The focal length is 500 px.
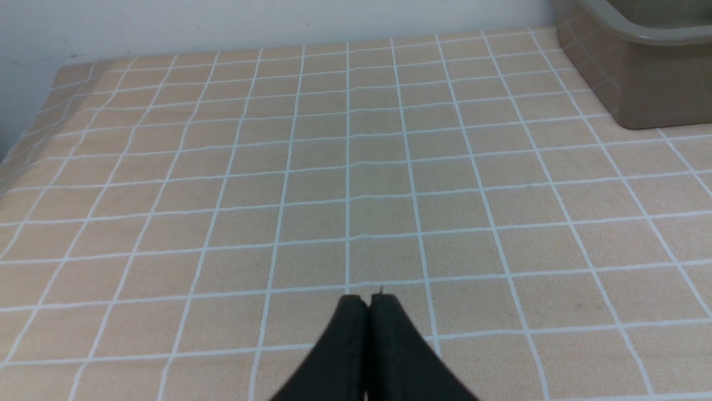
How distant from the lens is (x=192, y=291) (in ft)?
0.983

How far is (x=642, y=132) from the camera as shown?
0.378 m

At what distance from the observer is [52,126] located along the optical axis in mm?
450

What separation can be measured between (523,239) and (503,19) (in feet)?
1.072

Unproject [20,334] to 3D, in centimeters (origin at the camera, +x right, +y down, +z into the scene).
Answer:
(-19.1, 7.2, 28.5)

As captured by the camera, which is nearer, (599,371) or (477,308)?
(599,371)

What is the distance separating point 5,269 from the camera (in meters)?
0.322

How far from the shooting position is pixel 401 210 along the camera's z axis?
33.8cm

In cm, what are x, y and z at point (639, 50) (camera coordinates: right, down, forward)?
(18.4, -10.2, 32.9)

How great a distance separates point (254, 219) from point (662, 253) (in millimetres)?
253

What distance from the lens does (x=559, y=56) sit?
47.1 cm

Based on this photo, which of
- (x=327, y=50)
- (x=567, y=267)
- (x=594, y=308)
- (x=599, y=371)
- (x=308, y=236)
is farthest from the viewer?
(x=327, y=50)

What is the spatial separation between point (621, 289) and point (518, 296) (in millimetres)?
56

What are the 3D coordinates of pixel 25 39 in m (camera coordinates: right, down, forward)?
(-0.363, -0.183, 0.550)

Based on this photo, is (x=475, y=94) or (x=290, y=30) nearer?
(x=475, y=94)

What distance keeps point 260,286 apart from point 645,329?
210mm

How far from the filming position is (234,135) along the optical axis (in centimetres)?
41.8

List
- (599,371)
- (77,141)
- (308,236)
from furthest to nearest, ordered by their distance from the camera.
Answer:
(77,141), (308,236), (599,371)

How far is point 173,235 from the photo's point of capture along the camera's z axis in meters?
0.335

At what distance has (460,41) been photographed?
1.675 feet

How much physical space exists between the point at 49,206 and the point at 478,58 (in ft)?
1.263

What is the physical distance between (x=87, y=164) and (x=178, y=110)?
3.62 inches

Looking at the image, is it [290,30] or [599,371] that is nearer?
[599,371]
